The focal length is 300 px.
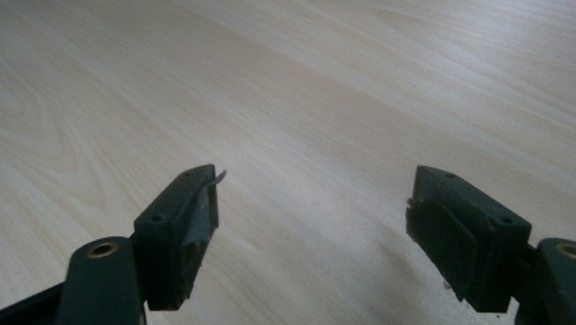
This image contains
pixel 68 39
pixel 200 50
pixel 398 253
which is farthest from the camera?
pixel 68 39

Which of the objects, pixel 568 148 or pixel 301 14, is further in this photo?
pixel 301 14

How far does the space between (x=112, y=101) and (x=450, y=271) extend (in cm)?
19.1

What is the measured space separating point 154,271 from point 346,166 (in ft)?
0.325

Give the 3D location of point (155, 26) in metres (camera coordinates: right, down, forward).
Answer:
(-0.094, -0.097, 0.213)

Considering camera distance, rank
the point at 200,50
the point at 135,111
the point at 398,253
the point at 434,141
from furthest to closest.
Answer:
1. the point at 200,50
2. the point at 135,111
3. the point at 434,141
4. the point at 398,253

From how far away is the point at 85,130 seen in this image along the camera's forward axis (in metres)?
0.171

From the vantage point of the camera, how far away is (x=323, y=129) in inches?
6.05

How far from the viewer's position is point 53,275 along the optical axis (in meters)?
0.131

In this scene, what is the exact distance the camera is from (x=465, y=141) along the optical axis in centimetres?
14.2

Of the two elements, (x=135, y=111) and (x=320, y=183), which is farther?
(x=135, y=111)

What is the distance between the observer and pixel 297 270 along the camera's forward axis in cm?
12.1

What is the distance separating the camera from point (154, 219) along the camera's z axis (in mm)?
62

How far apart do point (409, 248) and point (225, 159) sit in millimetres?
93

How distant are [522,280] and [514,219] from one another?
0.013m

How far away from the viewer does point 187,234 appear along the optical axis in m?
0.069

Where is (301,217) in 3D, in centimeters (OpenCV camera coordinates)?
(0.6, 2.4, 13.2)

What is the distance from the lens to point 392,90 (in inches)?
6.34

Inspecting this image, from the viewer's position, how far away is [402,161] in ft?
0.460

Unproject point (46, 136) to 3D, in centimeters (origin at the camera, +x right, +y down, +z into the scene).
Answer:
(-14.0, -1.5, 17.3)

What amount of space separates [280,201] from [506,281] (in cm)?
8.7

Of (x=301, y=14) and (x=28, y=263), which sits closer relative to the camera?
(x=28, y=263)

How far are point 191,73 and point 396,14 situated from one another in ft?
0.441
